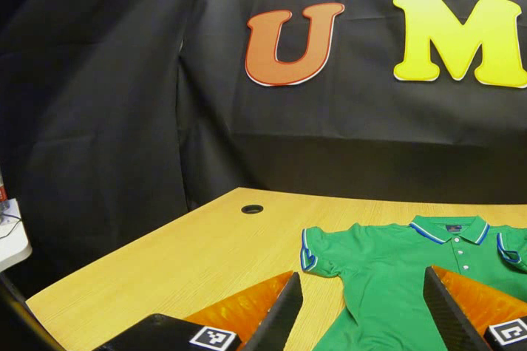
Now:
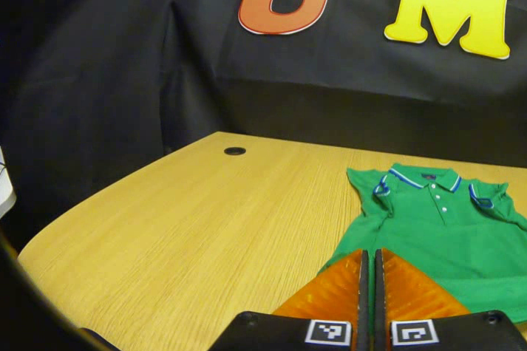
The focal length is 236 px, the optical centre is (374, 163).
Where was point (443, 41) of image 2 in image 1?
[457, 76]
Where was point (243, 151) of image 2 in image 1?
[260, 208]
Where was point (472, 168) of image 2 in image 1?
[504, 212]
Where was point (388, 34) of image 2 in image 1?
[398, 74]
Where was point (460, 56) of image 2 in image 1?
[478, 90]
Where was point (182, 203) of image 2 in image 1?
[198, 264]
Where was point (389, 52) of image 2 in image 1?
[402, 94]
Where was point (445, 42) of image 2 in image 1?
[459, 76]
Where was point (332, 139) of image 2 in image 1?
[352, 192]
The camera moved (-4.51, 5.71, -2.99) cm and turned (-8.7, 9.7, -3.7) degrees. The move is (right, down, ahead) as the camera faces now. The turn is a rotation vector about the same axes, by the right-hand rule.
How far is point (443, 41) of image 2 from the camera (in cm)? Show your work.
In image 1: (457, 76)
Lens distortion: too large to triangulate
Estimated depth ≈ 49.9 cm
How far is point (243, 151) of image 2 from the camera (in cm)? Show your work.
In image 1: (260, 208)
Lens distortion: too large to triangulate
Estimated depth ≈ 50.0 cm
